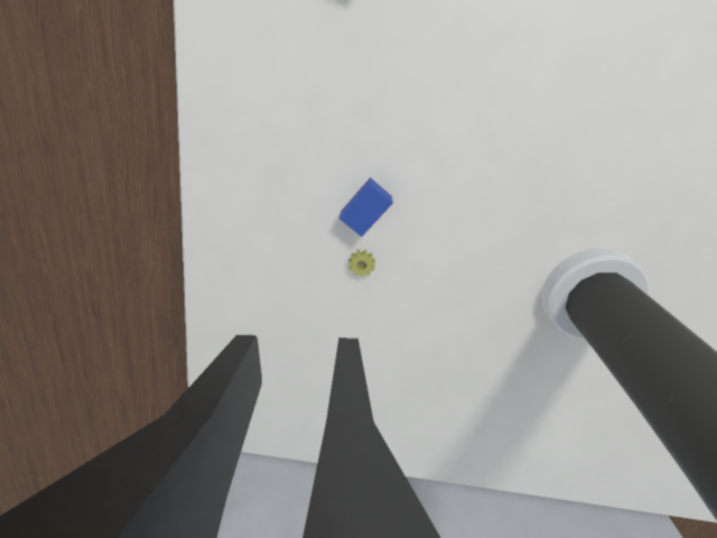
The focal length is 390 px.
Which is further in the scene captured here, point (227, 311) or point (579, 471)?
point (579, 471)

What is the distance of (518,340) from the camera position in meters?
0.411

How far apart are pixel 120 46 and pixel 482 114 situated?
112.1 centimetres

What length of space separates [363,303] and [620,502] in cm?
45.3

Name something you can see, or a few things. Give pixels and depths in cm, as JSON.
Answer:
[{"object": "block", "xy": [365, 207], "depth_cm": 33.0}, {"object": "gear", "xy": [361, 258], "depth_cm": 36.6}]

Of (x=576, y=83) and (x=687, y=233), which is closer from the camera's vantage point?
(x=576, y=83)

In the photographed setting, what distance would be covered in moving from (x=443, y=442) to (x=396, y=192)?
12.58 inches

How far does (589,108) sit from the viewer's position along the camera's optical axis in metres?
0.311

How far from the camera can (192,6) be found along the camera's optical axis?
0.956ft

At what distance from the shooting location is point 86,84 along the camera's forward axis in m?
1.077

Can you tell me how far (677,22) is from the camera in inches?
11.17

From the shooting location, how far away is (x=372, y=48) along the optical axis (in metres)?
0.299

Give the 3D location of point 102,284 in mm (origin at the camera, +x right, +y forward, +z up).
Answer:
(-889, 1357, -52)

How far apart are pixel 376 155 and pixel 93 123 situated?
115.1 centimetres

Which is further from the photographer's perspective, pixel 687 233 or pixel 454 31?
pixel 687 233

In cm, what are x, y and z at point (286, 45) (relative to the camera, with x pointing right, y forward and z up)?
(-5.5, 30.0, 17.1)

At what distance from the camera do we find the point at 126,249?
129.5 cm

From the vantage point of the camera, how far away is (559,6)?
282mm
